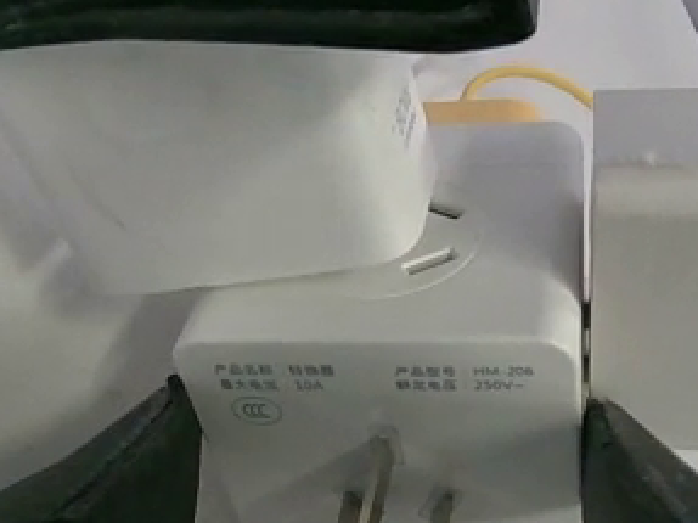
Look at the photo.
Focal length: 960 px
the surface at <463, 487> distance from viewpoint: 14.5 centimeters.
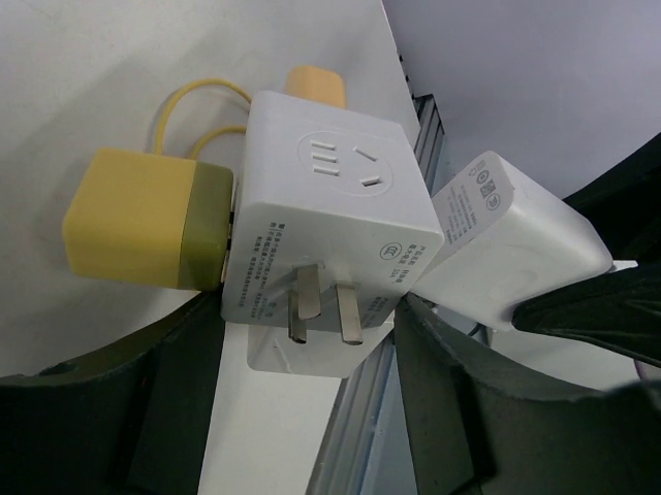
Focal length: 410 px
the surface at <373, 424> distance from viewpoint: 36.5 centimeters.
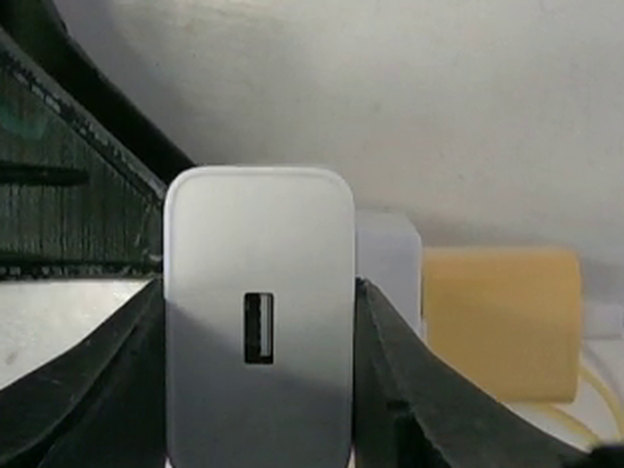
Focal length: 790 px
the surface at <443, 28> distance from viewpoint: 26.6 centimeters.
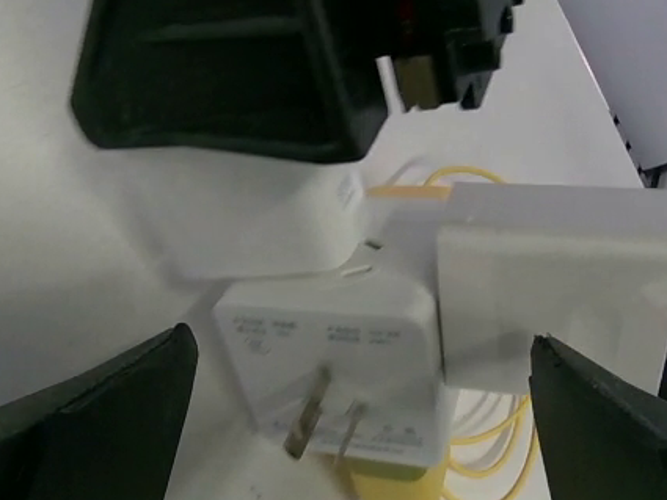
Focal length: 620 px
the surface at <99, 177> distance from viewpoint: 19.4 centimeters.
